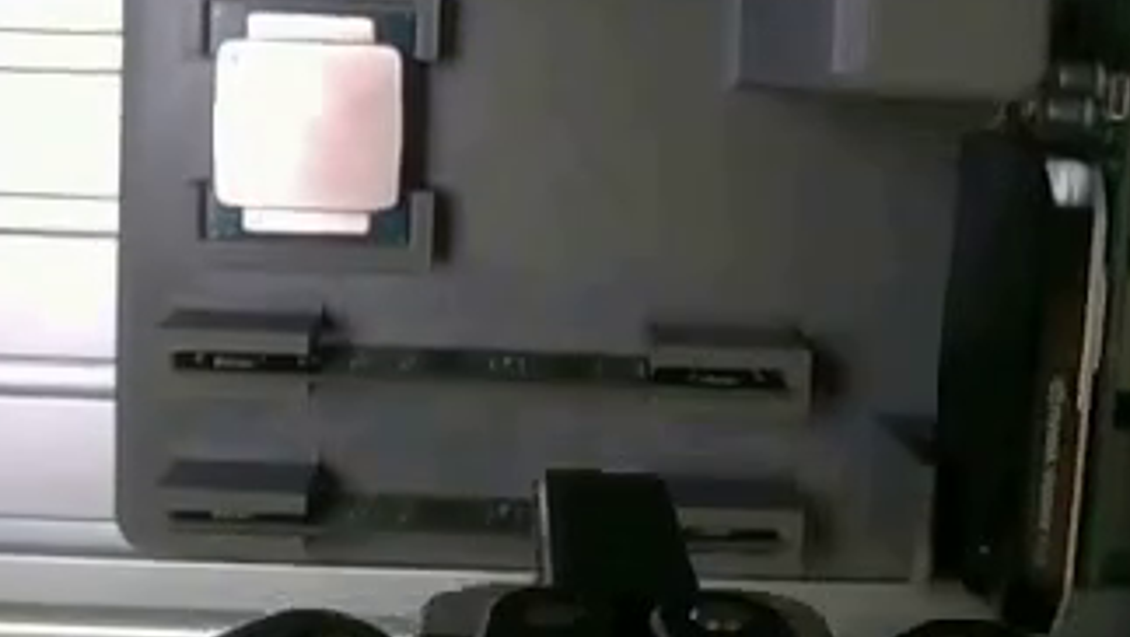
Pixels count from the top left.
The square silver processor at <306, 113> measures 4.1 centimeters across.
